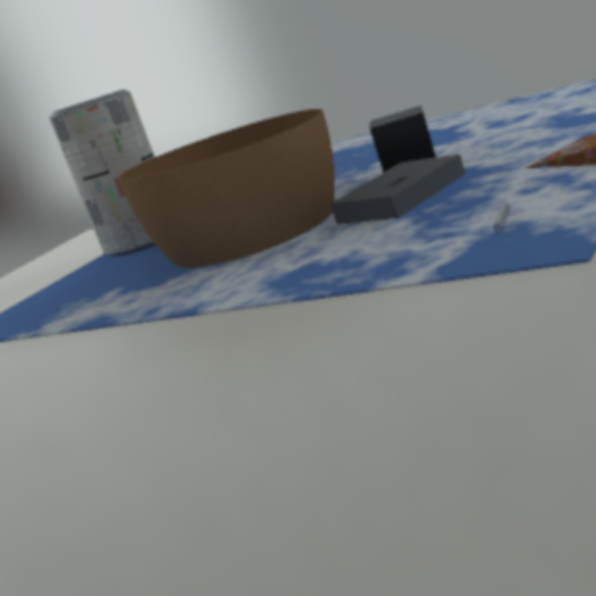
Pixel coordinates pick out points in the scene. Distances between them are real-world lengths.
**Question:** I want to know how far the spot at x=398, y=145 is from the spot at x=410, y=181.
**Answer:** About 0.097 m

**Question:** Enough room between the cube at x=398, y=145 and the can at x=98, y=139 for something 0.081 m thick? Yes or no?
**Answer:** Yes

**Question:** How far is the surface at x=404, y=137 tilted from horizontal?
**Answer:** About 90 deg

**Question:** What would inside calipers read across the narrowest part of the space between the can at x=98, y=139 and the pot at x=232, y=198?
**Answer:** About 0.033 m

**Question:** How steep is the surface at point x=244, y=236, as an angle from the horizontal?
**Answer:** About 71 deg

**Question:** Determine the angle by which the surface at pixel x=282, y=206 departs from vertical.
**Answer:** About 15 deg

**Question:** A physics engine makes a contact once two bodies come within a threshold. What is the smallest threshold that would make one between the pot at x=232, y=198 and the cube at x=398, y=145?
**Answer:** About 0.037 m

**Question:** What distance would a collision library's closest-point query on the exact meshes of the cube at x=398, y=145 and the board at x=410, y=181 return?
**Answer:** About 0.024 m

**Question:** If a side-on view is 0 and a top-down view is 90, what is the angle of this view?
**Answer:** About 17 deg

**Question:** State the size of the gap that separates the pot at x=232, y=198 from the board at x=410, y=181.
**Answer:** About 0.012 m

